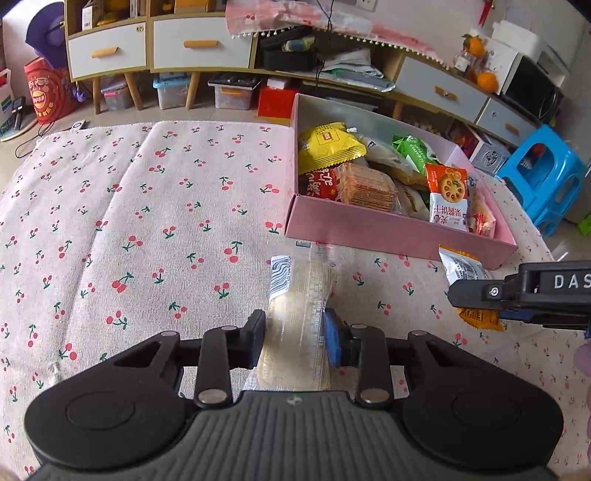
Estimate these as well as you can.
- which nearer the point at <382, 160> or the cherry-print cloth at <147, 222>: The cherry-print cloth at <147, 222>
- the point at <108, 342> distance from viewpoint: 5.7 inches
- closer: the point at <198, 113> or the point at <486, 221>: The point at <486, 221>
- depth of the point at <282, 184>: 10.3 inches
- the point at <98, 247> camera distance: 7.2 inches
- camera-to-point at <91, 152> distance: 9.8 inches
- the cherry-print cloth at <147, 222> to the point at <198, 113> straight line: 36.8 inches
